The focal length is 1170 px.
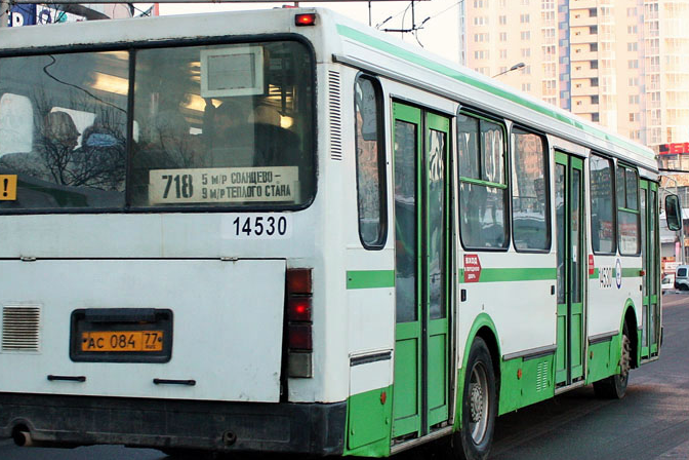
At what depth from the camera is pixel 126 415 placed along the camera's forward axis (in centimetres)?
664

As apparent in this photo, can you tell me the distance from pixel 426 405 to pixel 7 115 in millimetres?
3311

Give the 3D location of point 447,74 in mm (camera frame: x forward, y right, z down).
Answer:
(8420, 739, -1116)

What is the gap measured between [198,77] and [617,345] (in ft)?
25.8

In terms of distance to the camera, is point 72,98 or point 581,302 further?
point 581,302

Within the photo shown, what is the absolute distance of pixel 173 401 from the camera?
6578 mm

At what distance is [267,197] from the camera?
6.58m

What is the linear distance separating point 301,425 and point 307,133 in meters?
1.61

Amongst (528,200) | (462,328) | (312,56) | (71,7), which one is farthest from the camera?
(71,7)

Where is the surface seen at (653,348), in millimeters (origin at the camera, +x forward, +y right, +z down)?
(15087, 3912, 1498)

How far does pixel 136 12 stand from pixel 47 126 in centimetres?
4414

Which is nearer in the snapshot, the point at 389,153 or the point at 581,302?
the point at 389,153

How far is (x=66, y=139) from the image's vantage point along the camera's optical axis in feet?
23.1

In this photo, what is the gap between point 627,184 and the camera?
13.8 meters

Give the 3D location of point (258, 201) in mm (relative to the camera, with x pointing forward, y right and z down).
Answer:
(6587, -484, -159)

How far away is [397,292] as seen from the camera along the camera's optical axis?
7.39m

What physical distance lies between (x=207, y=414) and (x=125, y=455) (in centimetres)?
317

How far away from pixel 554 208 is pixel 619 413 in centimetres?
289

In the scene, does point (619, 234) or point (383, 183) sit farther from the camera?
point (619, 234)

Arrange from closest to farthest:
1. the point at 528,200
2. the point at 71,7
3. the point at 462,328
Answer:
the point at 462,328 → the point at 528,200 → the point at 71,7

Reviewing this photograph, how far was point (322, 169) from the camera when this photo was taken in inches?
254

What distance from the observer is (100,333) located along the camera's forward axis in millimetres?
6772

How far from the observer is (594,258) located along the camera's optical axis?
12.2m
